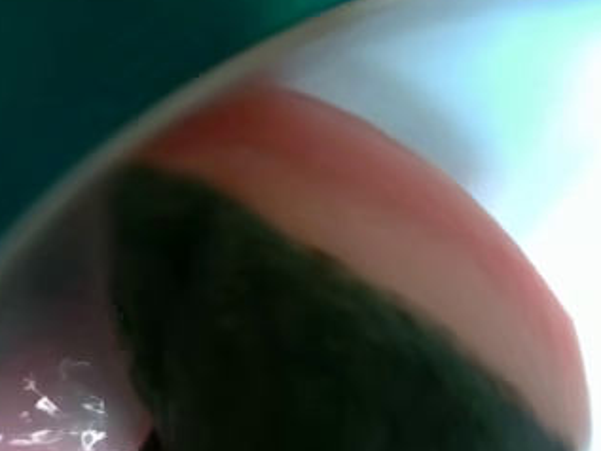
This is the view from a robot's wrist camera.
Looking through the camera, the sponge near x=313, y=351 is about 7.8 centimetres away.
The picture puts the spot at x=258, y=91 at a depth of 8.4 centimetres.
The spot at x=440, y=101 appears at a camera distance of 9.2 centimetres.
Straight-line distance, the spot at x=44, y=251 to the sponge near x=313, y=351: 3.9 centimetres.
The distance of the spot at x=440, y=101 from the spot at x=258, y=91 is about 2.6 centimetres.
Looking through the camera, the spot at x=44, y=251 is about 8.2 centimetres away.
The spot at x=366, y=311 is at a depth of 8.2 centimetres.
